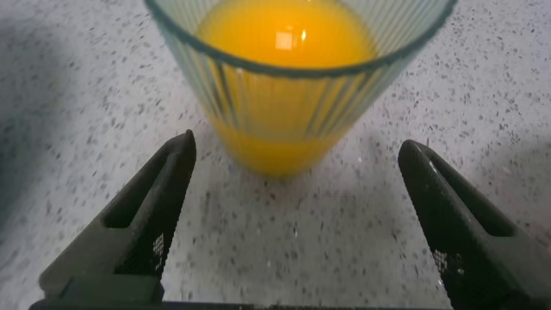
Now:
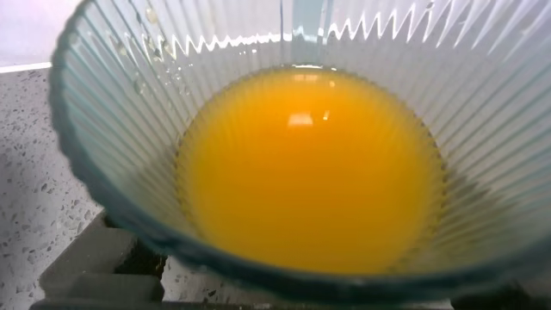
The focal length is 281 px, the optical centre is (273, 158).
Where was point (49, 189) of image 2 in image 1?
[76, 66]
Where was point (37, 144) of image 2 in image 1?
[61, 27]
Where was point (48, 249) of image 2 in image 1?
[81, 112]
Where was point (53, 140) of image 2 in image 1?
[75, 26]
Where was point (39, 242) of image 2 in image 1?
[73, 106]
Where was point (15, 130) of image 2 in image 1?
[38, 12]
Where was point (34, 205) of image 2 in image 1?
[66, 78]
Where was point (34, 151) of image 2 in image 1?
[59, 33]
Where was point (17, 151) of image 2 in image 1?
[44, 32]
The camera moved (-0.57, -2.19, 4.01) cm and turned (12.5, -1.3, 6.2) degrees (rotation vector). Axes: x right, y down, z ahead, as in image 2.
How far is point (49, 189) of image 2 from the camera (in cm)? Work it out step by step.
Same point in image 1: (76, 66)
Lens distortion: small
Without the rotation = (76, 66) rotated by (-12.5, 1.3, -6.2) degrees = (87, 151)
Disparity in x = 87 - 49 = 38 px
Pixels from centre = 87 - 273 = -186 px
Depth = (focal length × move right - pixels from centre × move ahead) / disparity = (281 × (-0.57) - (-186) × 4.01) / 38 = (-160.17 - (-745.86)) / 38 = 585.69 / 38 = 15.4 cm
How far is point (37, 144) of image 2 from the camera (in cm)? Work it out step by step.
Same point in image 1: (61, 27)
Lens distortion: small
Without the rotation = (61, 27) rotated by (-12.5, 1.3, -6.2) degrees = (75, 118)
Disparity in x = 75 - 37 = 38 px
Pixels from centre = 75 - 273 = -198 px
Depth = (focal length × move right - pixels from centre × move ahead) / disparity = (281 × (-0.57) - (-198) × 4.01) / 38 = (-160.17 - (-793.98)) / 38 = 633.81 / 38 = 16.7 cm
